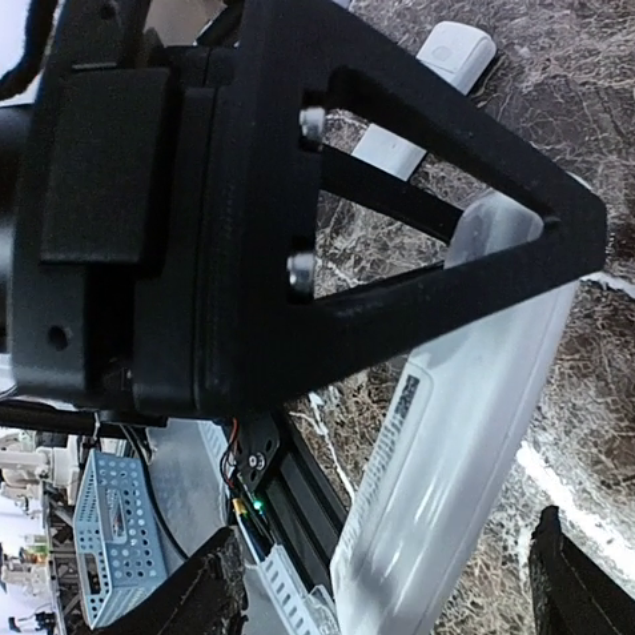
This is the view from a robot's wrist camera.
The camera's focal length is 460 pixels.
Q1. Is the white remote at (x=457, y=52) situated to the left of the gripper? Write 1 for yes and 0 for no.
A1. 0

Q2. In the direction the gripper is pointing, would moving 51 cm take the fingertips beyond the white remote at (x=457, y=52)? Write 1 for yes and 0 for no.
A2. 1

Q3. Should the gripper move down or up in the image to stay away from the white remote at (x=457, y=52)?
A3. down

